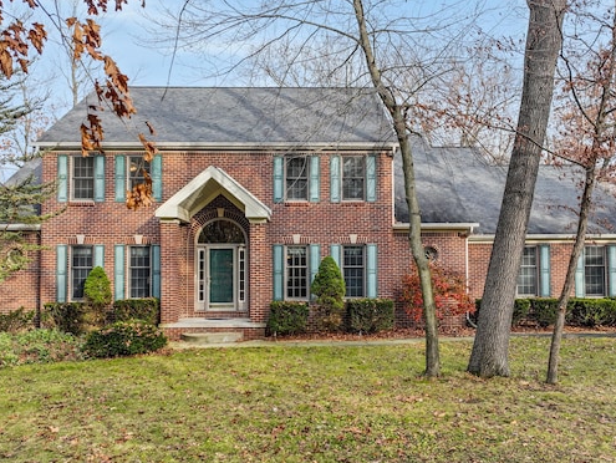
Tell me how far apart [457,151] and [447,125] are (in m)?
13.6

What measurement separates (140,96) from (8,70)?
600 inches

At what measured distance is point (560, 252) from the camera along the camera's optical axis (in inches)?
631

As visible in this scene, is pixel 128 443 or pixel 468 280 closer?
pixel 128 443

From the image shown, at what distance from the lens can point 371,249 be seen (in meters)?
14.1

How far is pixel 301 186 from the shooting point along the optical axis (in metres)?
14.4

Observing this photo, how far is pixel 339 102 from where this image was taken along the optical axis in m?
9.51

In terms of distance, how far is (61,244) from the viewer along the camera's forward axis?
13907 millimetres

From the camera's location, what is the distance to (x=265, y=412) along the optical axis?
6171 mm

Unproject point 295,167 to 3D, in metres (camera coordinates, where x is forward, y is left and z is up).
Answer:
(14.58, 0.38, 1.94)

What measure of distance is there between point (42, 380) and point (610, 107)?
34.1 feet

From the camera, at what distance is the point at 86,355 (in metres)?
10.3

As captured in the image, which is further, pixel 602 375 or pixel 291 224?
pixel 291 224

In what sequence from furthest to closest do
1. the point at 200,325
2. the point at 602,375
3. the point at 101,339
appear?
the point at 200,325 → the point at 101,339 → the point at 602,375

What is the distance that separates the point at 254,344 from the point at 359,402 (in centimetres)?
577

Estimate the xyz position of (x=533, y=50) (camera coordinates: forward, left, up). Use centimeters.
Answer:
(792, -368, 295)

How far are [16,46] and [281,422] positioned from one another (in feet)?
15.6

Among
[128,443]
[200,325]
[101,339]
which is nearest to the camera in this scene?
[128,443]

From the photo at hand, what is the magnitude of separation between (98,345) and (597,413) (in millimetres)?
9339

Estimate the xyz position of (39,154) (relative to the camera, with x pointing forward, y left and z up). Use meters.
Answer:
(12.33, 6.95, 1.97)

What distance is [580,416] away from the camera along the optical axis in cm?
577

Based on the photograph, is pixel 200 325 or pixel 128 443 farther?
pixel 200 325

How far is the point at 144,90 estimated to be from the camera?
17.2m
